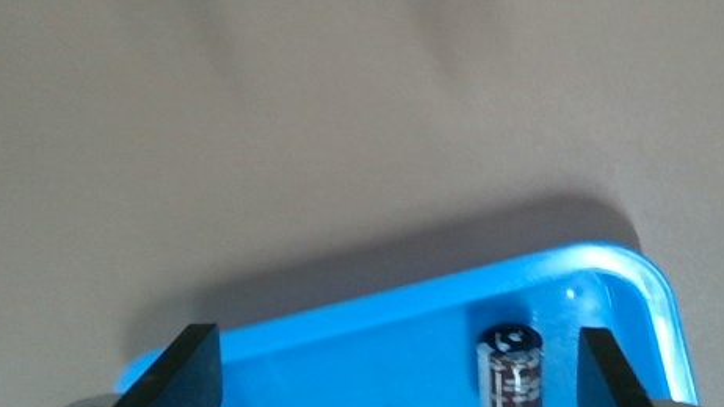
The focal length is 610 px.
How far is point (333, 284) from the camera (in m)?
0.296
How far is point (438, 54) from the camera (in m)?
0.269
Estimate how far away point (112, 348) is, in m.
0.310
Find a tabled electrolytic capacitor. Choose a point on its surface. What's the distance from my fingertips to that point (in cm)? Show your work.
Where the fingertips would meet: at (399, 359), depth ~ 16.4 cm
Tabled electrolytic capacitor: at (511, 349), depth ~ 27.3 cm
Ahead = object depth - fingertip depth = 27.3 - 16.4 = 10.9 cm
Right of the fingertips ~ 4.4 cm
Down from the fingertips ~ 3.7 cm
Distance = sqrt(ahead**2 + right**2 + down**2) = sqrt(10.9**2 + 4.4**2 + 3.7**2) = 12.3 cm
